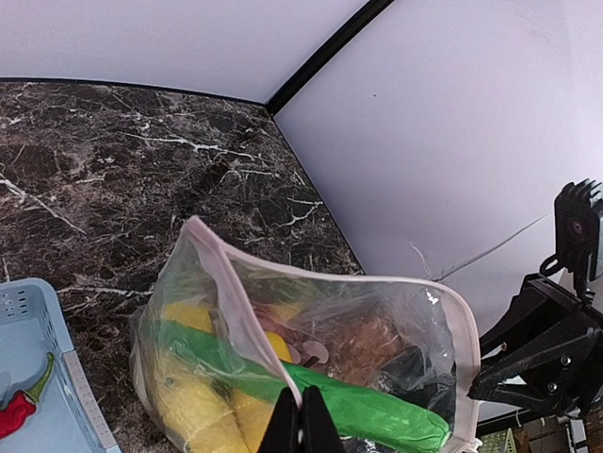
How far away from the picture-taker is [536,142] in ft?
1.630

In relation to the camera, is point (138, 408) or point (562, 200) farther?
point (138, 408)

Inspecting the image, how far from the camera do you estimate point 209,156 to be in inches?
21.65

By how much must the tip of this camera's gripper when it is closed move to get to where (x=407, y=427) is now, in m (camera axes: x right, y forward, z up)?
(0.061, 0.057, -0.058)

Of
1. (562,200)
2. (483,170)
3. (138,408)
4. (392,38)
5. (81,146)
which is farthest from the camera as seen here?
(392,38)

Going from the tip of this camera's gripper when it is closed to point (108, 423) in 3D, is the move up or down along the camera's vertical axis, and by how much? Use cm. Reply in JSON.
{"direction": "down", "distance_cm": 13.8}

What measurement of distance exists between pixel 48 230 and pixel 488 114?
29.84 inches

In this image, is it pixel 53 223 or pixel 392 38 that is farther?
pixel 392 38

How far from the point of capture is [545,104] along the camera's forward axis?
47.1 cm

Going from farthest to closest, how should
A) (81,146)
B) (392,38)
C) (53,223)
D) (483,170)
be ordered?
(392,38), (483,170), (81,146), (53,223)

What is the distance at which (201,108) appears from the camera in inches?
23.86

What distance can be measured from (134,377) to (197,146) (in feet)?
1.294

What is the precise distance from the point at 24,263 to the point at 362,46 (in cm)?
78.5

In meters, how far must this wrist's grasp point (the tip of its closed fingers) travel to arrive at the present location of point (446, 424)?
0.122

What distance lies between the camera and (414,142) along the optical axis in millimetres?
655

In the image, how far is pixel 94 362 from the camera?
10.49 inches

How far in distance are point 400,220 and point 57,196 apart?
25.68 inches

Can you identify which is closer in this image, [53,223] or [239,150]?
[53,223]

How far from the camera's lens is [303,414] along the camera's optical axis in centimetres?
7.5

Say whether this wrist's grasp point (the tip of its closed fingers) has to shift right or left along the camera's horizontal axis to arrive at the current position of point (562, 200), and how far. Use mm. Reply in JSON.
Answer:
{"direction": "right", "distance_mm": 150}

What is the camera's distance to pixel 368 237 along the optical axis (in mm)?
752

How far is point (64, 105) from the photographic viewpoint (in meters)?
0.380

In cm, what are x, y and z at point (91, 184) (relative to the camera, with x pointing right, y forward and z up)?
(-26.3, 36.4, 5.6)

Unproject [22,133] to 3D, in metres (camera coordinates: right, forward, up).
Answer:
(-0.363, 0.313, 0.125)

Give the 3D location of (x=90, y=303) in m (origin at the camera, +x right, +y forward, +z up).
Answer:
(-0.219, 0.296, -0.082)

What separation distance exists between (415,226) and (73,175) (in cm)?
65.0

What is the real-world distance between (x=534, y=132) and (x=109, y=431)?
769 mm
